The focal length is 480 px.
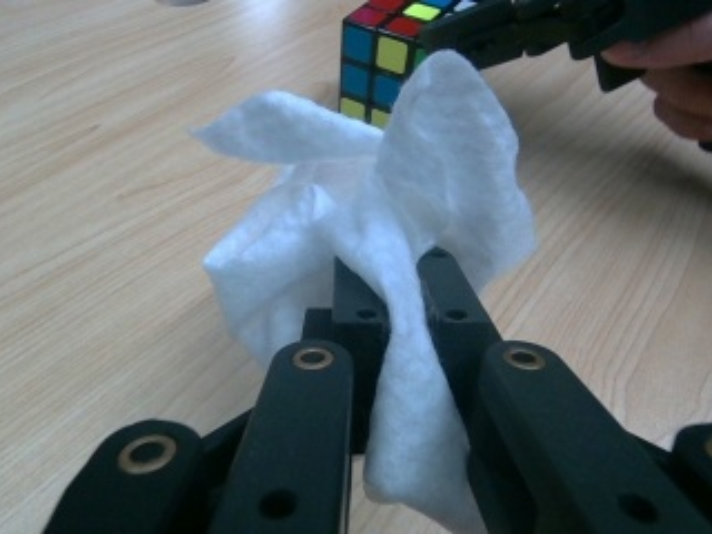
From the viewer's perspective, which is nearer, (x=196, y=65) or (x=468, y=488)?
(x=468, y=488)

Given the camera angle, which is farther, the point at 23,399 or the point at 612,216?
the point at 612,216

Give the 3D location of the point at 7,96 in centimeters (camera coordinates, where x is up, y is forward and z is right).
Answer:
(9.7, 26.8, -19.8)

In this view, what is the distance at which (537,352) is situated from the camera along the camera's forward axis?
0.075m

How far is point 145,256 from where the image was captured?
0.656 feet

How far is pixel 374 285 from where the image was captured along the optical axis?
0.092m

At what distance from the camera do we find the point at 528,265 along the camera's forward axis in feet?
0.678

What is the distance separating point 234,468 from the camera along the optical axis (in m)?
0.054

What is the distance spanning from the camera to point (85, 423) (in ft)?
0.508

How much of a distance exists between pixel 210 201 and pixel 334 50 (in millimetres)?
157

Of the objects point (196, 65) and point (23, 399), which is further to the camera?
point (196, 65)

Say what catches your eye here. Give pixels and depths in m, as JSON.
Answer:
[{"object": "crumpled white wipe", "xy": [374, 210], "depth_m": 0.105}]

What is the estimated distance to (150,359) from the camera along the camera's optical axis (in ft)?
0.559

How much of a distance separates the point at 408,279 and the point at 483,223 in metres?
0.027

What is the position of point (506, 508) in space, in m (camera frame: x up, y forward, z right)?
(-0.033, 0.067, 0.021)

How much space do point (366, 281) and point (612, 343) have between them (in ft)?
0.436

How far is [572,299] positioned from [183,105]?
22.5cm

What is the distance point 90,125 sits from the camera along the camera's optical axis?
25.5cm
